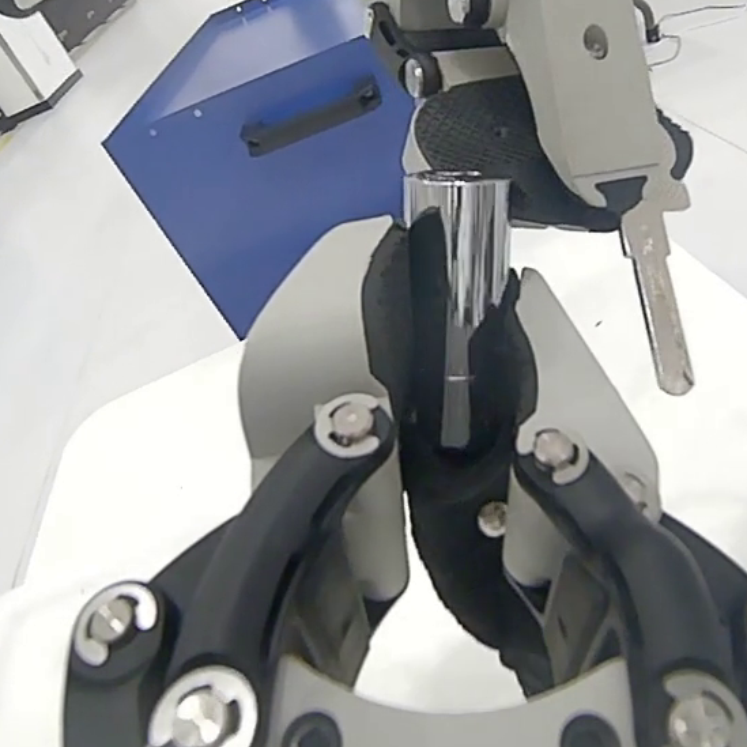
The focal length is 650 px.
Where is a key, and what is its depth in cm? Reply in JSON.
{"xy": [666, 321], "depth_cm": 12.3}
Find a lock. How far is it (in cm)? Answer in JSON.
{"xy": [460, 267], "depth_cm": 11.2}
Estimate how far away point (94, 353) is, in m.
2.063
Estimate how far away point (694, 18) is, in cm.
267.1
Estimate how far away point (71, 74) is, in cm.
636.8
